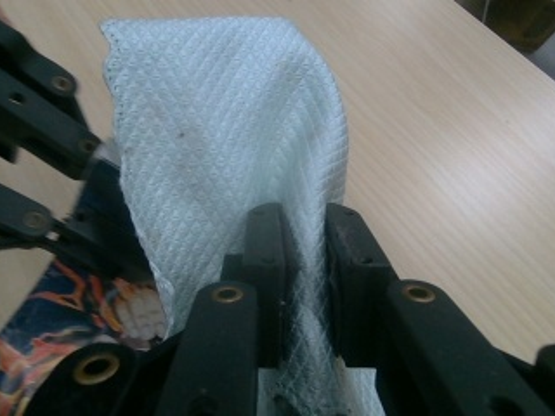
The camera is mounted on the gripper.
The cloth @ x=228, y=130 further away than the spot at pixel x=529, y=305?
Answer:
no
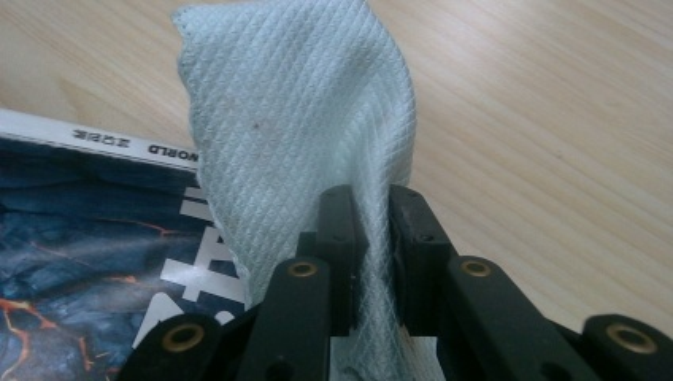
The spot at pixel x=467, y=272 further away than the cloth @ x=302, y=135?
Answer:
no
